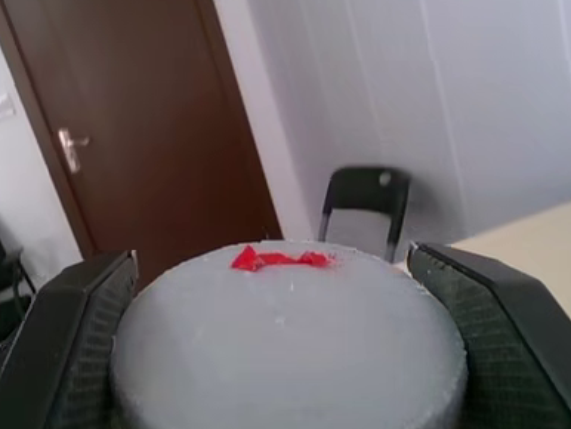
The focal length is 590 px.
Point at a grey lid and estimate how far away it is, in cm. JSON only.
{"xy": [289, 395], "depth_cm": 7.3}
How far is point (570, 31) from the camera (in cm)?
86.2
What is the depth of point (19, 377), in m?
0.065
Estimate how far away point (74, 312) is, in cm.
7.5
